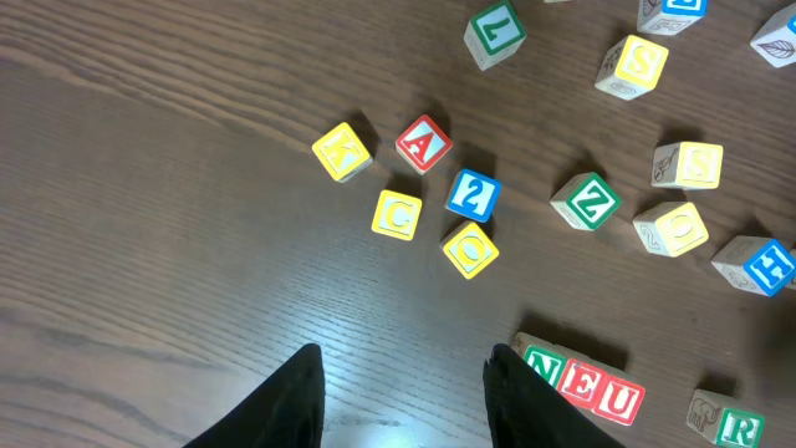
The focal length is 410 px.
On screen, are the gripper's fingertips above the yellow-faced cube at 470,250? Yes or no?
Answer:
no
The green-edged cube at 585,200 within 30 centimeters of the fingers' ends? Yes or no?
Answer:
yes
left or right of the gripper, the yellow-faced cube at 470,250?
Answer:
right
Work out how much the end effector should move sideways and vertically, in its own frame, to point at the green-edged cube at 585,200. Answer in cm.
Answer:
12.8 centimeters to the right, 3.6 centimeters down
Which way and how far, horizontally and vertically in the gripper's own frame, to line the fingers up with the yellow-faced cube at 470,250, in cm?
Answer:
4.9 centimeters to the right, 6.8 centimeters down
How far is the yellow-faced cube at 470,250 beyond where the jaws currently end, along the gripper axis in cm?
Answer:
17.3 centimeters
